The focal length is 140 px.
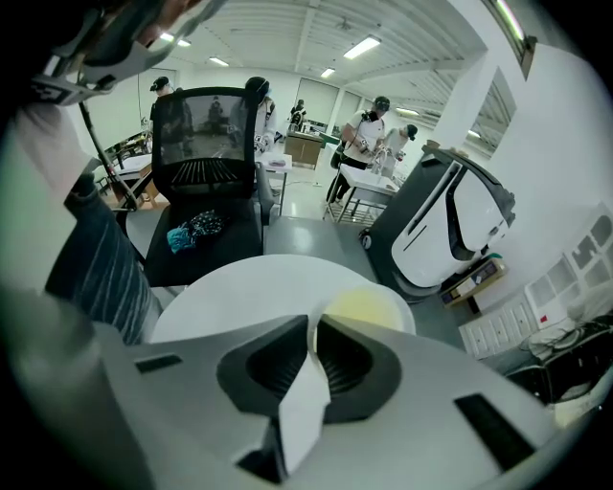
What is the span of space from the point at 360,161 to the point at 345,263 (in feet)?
4.00

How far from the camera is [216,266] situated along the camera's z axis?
1.468 ft

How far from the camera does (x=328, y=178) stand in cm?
295.1

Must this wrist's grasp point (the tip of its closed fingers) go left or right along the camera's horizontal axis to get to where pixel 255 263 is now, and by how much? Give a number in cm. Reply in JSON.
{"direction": "left", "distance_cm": 10.6}

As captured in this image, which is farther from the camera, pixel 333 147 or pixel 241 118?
pixel 333 147

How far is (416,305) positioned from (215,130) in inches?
68.89

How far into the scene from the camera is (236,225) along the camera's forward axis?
22.79 inches

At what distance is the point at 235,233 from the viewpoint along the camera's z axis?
0.55m

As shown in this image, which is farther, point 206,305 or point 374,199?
point 374,199

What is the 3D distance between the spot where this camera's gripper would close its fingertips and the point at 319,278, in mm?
177

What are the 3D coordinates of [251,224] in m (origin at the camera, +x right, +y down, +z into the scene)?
(-0.275, -0.083, 0.609)

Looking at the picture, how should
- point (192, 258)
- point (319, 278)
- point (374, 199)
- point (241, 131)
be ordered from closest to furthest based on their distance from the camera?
point (319, 278), point (192, 258), point (241, 131), point (374, 199)

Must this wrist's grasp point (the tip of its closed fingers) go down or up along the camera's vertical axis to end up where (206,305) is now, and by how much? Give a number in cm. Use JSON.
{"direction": "down", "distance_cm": 4.9}

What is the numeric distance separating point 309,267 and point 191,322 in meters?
0.23

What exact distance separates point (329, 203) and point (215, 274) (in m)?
1.76

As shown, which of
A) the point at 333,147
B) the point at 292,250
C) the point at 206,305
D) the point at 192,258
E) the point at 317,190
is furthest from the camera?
the point at 333,147

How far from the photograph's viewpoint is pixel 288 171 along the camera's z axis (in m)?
1.05

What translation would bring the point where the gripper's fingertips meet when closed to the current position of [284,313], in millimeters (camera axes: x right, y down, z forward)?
(-39, 63, 113)

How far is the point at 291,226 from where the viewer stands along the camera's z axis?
1371 millimetres

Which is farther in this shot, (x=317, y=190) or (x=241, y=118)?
(x=317, y=190)

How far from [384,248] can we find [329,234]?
54.6 cm

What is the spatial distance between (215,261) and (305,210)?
5.233 ft

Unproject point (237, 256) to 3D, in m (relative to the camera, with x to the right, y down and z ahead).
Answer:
(-0.280, 0.052, 0.493)

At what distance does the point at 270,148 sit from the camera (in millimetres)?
1227

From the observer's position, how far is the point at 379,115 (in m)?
1.16

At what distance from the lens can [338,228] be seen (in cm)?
151.8

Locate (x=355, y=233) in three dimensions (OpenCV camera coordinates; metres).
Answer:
(0.466, -0.108, 1.530)
